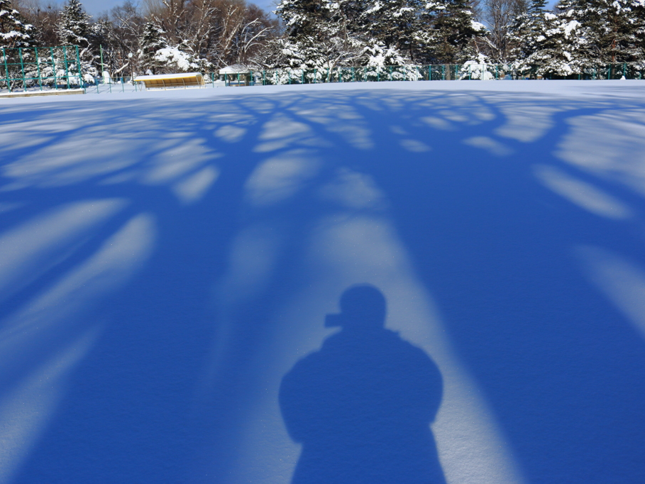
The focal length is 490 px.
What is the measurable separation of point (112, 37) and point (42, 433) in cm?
7162

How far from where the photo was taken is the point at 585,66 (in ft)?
116

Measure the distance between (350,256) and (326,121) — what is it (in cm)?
706

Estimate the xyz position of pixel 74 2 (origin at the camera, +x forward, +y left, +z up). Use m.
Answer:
(54.16, 27.05, 26.09)

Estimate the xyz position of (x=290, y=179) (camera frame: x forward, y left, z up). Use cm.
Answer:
(521, 34, 65)

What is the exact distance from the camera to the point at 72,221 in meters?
4.04

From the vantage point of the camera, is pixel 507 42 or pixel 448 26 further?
pixel 507 42

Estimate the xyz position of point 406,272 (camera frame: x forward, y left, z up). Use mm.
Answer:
(3003, -509, -183)

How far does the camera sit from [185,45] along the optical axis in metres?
48.2

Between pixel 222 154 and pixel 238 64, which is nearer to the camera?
pixel 222 154

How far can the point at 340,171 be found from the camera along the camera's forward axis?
5452 millimetres

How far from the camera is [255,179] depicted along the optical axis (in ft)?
17.2

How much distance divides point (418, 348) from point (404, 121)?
791 cm

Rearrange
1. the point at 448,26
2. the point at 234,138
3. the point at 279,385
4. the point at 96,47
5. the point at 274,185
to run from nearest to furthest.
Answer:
the point at 279,385 < the point at 274,185 < the point at 234,138 < the point at 448,26 < the point at 96,47

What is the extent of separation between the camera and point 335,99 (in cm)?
1628

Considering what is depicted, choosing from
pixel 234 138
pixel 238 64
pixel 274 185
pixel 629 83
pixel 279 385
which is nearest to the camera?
pixel 279 385

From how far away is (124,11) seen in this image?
2710 inches

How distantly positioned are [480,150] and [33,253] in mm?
5100

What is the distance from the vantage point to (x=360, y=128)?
874cm

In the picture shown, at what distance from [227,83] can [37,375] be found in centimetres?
4163

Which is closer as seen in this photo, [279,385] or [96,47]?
[279,385]

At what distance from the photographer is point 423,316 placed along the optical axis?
2.51 m

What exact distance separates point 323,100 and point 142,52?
39535 millimetres
